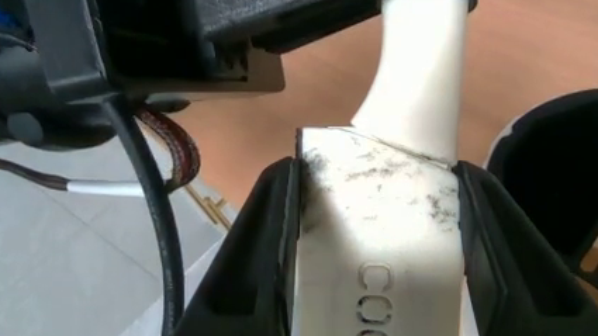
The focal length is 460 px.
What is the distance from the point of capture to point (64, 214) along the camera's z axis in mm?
1106

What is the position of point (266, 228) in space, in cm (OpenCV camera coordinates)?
(-0.8, 1.5, 11.1)

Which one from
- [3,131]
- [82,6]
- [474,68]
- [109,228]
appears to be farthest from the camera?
[109,228]

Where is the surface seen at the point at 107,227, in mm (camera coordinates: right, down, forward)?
(-467, 147, 1173)

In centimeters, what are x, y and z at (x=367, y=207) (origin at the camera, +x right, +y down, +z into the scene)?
(2.0, 1.1, 13.2)

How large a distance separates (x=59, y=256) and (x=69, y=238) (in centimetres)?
4.9

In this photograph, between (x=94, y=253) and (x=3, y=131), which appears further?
(x=94, y=253)

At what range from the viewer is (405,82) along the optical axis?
14.0 cm

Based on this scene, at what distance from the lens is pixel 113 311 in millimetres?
1308

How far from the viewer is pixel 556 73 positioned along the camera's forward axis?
21.27 inches

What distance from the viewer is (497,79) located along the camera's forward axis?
557 mm

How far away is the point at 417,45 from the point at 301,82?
1.674 ft

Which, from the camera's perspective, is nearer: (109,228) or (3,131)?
(3,131)

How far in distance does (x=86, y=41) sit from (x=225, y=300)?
0.083 meters

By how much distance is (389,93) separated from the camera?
0.141 meters

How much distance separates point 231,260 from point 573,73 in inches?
22.52

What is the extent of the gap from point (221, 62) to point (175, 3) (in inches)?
0.93

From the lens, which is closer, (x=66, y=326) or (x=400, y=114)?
(x=400, y=114)

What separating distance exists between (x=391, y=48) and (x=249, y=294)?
8.9 centimetres

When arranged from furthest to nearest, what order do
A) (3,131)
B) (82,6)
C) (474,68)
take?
(474,68) > (3,131) > (82,6)

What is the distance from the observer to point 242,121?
24.57 inches

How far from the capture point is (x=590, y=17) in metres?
0.590

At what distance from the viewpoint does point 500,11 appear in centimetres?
64.0
